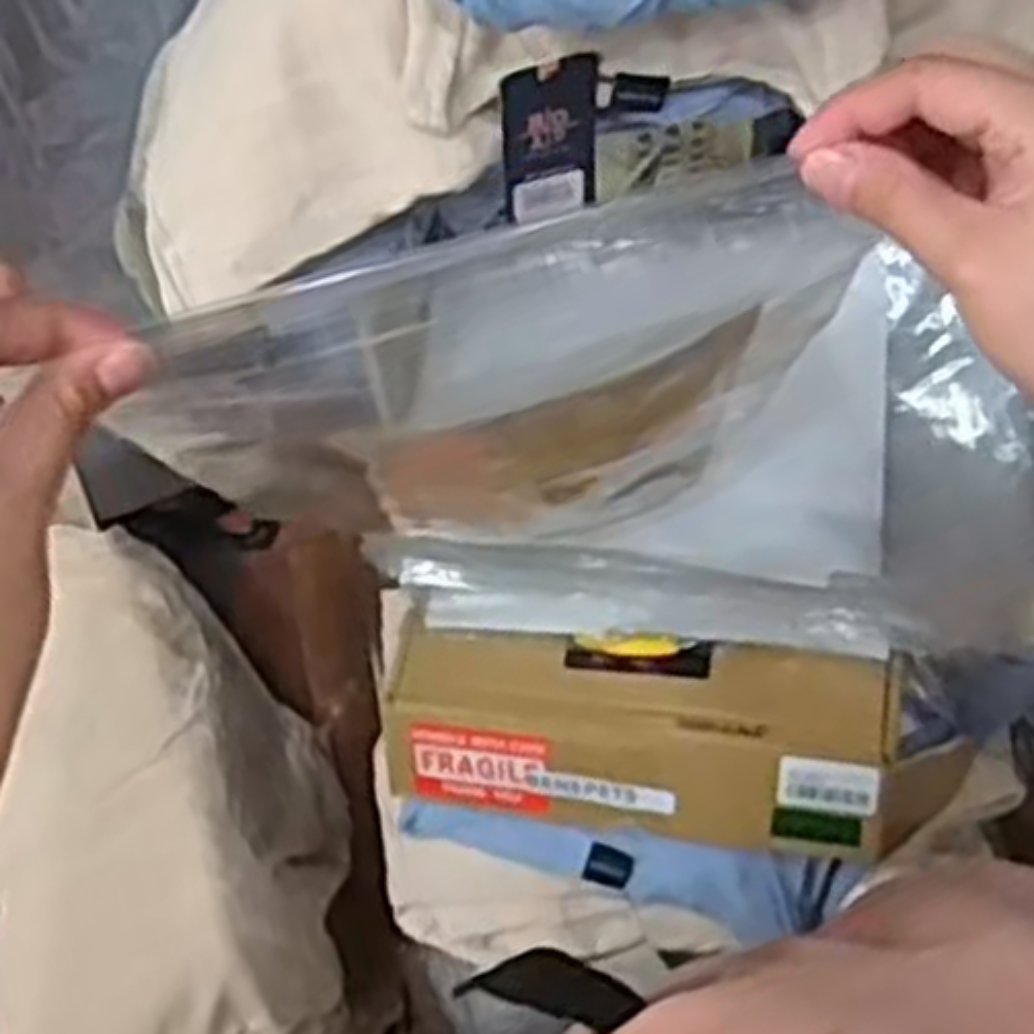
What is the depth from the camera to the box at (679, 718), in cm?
83.2
